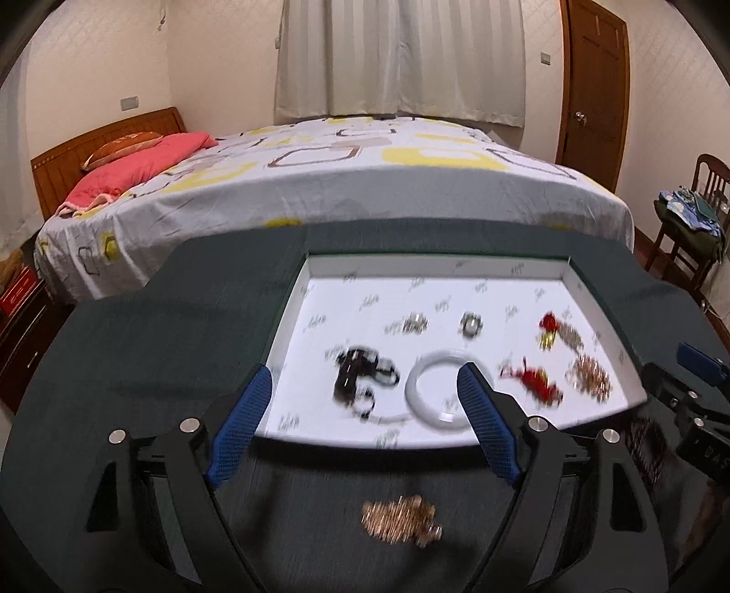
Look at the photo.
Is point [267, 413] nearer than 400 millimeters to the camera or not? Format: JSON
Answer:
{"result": true}
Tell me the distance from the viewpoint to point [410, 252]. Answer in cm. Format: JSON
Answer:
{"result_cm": 30.3}
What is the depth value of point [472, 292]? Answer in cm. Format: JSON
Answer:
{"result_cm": 29.2}
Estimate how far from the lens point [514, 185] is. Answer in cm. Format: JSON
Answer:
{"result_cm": 45.4}
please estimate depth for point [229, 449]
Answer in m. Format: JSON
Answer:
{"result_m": 0.070}
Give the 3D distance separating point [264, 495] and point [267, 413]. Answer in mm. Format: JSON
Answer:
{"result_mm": 66}
